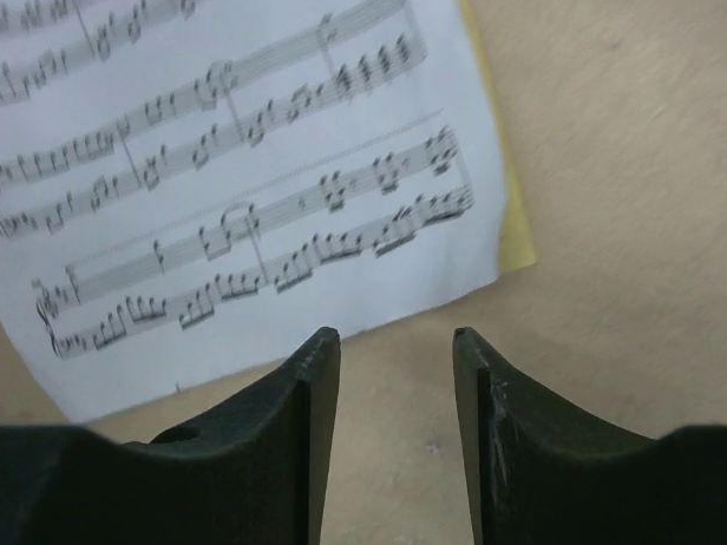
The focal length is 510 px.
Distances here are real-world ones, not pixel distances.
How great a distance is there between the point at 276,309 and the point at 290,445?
0.386ft

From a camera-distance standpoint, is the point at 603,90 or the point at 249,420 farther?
the point at 603,90

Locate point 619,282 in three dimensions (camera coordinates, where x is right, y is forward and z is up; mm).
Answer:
(90, 175, -4)

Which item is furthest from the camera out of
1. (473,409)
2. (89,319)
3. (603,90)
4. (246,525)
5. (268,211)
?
(89,319)

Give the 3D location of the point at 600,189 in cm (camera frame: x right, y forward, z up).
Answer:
(8.2, 17.3, 2.9)

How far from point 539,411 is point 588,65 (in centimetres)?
13.6

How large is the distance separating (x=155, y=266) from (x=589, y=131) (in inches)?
6.64

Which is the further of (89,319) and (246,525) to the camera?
(89,319)

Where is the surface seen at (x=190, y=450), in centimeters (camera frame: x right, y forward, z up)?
(-2.1, 6.3, -2.1)

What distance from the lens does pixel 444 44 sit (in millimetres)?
177

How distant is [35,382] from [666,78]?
0.274 m

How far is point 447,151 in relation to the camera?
0.594 ft

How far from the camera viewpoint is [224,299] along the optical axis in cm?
20.4

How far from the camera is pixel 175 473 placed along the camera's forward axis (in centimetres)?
4.5

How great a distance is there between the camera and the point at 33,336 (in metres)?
0.223

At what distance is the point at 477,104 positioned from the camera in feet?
0.583

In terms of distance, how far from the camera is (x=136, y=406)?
0.219m

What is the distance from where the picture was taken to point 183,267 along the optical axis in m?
0.203

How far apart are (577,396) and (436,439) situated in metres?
0.055

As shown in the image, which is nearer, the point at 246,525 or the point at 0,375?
the point at 246,525

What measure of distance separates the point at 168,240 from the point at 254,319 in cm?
4.5

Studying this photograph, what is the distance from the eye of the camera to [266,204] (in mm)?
194

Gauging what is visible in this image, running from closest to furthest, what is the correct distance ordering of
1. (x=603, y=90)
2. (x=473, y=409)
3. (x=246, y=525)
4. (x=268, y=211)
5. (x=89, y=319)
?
(x=246, y=525) → (x=473, y=409) → (x=603, y=90) → (x=268, y=211) → (x=89, y=319)
